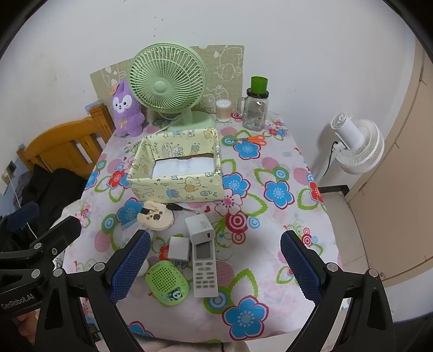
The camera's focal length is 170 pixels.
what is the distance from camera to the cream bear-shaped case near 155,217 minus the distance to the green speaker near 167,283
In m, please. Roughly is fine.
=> 0.07 m
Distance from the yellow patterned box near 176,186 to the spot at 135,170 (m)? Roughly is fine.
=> 0.11 m
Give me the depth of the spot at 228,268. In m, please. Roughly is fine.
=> 0.29 m
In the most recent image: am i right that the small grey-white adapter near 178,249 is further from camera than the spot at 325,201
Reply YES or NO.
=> NO
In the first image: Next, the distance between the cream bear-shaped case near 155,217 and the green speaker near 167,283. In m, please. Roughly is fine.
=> 0.14 m
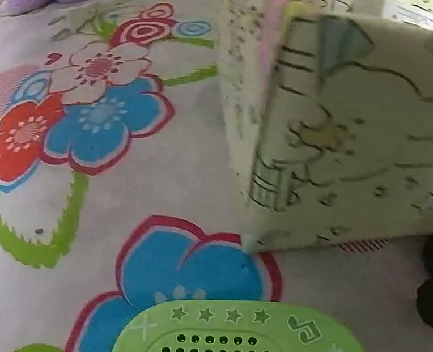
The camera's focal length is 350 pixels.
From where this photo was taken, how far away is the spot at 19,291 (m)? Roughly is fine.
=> 0.12 m
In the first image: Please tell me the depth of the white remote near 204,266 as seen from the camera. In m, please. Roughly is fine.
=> 0.28 m
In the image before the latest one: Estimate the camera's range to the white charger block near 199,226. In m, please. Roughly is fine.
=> 0.30 m
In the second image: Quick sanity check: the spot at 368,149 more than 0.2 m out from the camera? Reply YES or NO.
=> NO
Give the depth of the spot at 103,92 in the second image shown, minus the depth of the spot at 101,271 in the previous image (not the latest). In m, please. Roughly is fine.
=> 0.14 m
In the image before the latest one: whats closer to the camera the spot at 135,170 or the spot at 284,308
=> the spot at 284,308
